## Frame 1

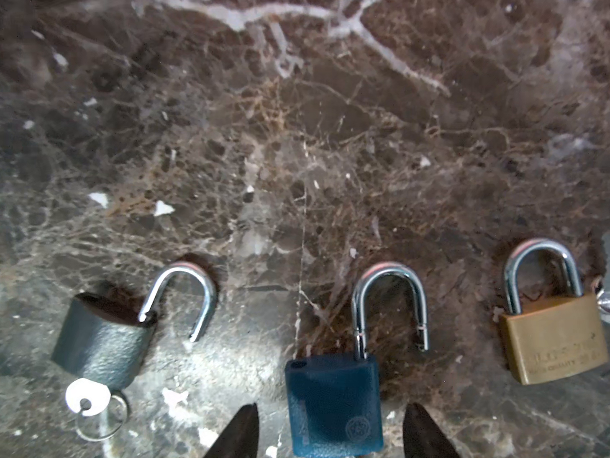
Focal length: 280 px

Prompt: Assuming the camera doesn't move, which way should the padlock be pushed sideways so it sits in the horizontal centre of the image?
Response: left

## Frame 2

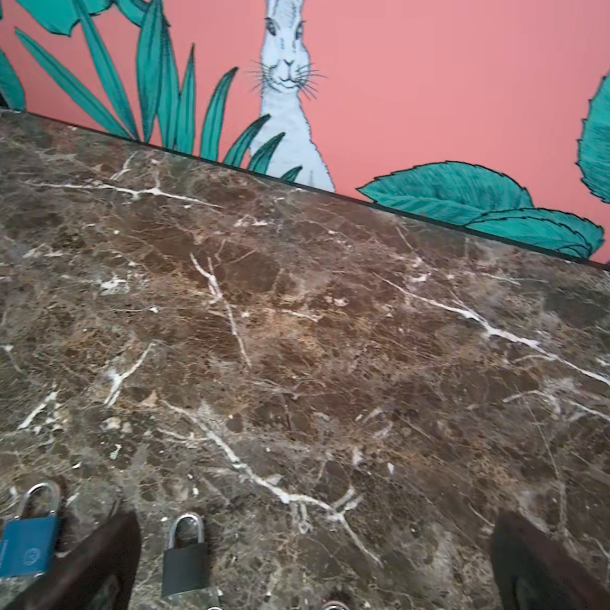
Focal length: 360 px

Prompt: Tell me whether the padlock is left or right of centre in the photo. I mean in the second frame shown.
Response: left

